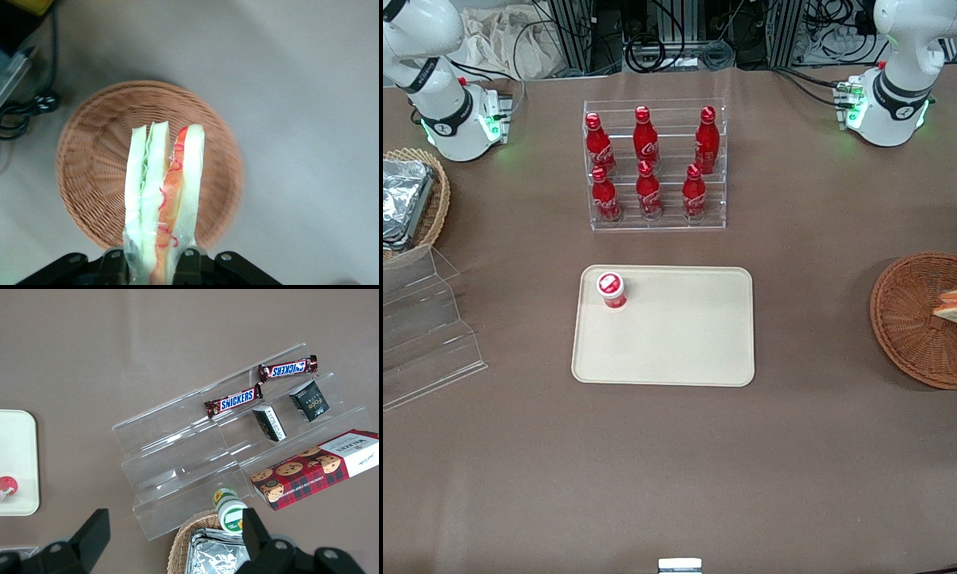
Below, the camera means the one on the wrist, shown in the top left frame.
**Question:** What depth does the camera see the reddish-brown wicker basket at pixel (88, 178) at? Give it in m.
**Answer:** 0.396 metres.

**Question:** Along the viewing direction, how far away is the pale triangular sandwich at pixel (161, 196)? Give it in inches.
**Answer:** 4.8 inches.

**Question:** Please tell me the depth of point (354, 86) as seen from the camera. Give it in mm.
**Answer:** 348 millimetres, roughly.

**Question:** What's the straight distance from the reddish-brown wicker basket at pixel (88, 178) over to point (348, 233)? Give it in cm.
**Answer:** The distance is about 45.6 centimetres.

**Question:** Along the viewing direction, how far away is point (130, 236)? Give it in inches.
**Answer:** The depth is 4.5 inches.

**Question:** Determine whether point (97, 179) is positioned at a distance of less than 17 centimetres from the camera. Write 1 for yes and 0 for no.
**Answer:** 0

